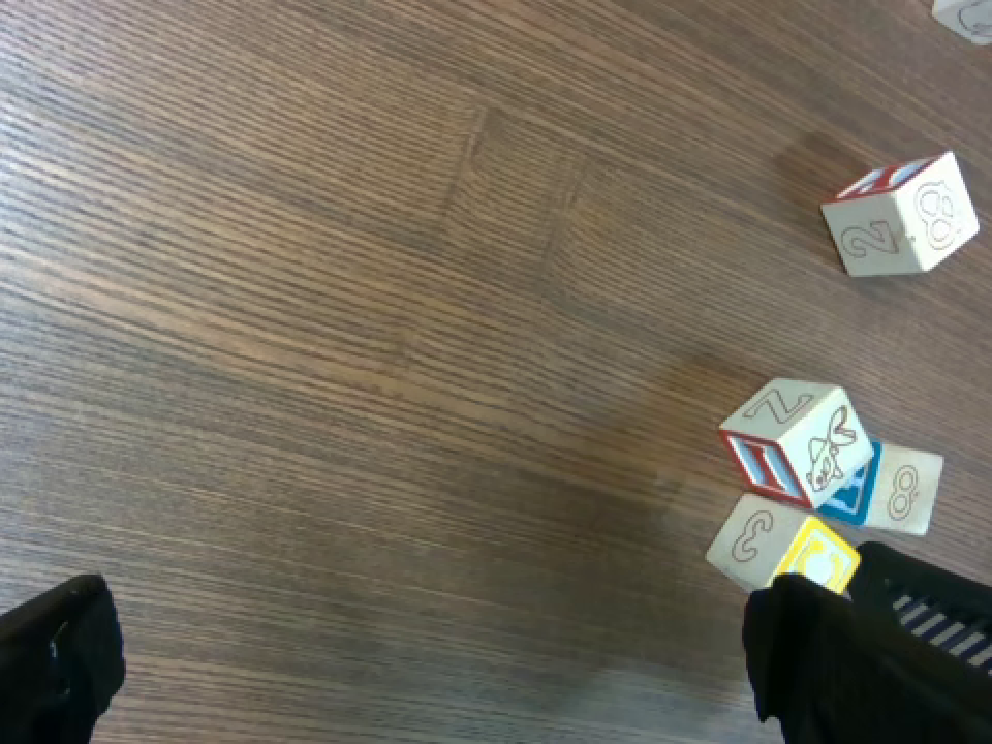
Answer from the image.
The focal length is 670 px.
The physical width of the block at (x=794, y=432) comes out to four centimetres.
